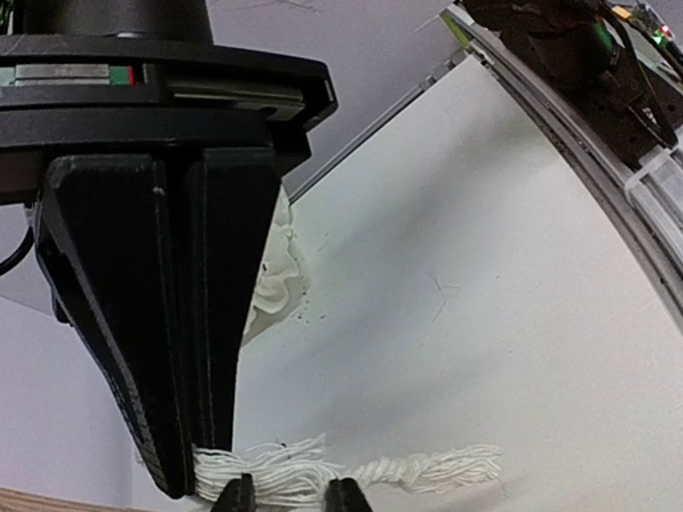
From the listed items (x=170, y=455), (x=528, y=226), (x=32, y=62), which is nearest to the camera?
(x=32, y=62)

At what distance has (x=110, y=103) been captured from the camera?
2.94 inches

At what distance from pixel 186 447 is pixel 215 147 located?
65 millimetres

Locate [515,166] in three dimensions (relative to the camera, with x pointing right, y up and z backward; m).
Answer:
(0.147, 0.075, -0.361)

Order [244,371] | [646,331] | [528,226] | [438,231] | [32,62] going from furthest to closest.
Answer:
[244,371] > [438,231] > [528,226] > [646,331] > [32,62]

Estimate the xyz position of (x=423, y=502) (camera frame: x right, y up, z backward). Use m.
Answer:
(0.064, -0.181, -0.301)

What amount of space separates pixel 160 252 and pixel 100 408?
727 mm

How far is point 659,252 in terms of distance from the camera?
252 mm

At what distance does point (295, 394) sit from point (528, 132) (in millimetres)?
326

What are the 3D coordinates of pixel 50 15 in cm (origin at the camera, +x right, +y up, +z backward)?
(-7.0, 6.0, -8.4)

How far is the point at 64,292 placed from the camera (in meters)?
0.104

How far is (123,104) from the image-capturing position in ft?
0.251

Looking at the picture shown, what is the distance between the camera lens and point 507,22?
0.866 ft

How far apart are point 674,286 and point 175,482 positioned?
0.294m

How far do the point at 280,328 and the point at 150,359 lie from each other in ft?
1.337

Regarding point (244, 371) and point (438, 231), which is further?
point (244, 371)

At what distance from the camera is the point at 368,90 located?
50.8cm

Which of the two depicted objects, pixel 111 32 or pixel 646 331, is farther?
pixel 646 331

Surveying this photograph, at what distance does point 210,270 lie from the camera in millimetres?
89

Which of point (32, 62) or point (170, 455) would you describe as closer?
point (32, 62)

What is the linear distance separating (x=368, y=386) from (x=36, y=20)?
0.354 m

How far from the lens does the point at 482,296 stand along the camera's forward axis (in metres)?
0.339

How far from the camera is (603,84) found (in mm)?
299
